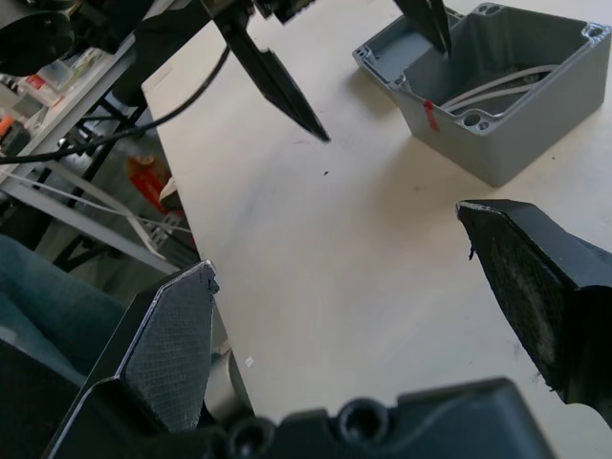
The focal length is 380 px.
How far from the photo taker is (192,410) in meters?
0.077

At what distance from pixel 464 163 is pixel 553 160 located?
44 mm

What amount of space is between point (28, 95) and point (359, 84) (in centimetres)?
107.5

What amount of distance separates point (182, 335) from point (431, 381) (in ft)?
0.389

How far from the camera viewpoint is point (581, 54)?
167 millimetres

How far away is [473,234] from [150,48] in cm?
102.0

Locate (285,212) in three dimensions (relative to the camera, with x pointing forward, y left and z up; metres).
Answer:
(0.255, 0.013, 0.010)

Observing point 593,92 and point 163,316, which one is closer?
point 163,316

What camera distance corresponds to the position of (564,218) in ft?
0.575

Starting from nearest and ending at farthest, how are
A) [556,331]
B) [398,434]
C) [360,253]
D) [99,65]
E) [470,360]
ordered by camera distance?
[398,434] < [556,331] < [470,360] < [360,253] < [99,65]

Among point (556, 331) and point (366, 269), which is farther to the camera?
point (366, 269)

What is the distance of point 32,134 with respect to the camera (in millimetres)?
959

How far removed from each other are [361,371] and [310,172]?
0.475 ft

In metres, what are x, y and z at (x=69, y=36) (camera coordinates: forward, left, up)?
(0.248, 0.158, 0.128)

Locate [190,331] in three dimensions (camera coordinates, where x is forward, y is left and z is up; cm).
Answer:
(8.6, 2.6, -2.4)

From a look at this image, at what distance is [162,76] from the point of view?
1.765ft

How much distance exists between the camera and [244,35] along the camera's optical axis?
0.666 ft

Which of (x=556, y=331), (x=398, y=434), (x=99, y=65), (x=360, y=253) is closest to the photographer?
(x=398, y=434)

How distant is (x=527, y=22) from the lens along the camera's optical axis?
0.664ft

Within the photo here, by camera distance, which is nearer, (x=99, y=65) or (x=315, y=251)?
(x=315, y=251)

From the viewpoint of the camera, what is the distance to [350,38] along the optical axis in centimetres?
35.6

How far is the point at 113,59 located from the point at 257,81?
96.2 centimetres

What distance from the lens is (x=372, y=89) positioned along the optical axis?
29.7 cm
